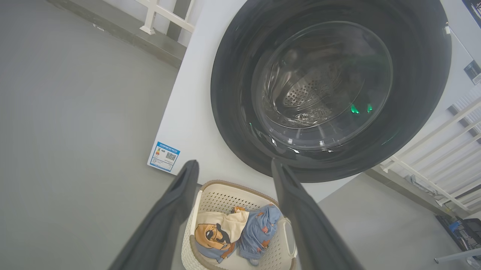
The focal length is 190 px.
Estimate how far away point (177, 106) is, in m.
0.432
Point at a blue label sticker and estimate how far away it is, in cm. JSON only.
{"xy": [166, 154], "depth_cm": 52.5}
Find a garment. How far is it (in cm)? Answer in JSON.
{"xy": [261, 226], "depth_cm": 50.5}
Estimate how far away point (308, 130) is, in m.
0.504
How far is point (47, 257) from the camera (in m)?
0.325
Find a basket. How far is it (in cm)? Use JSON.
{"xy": [223, 195], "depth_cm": 54.1}
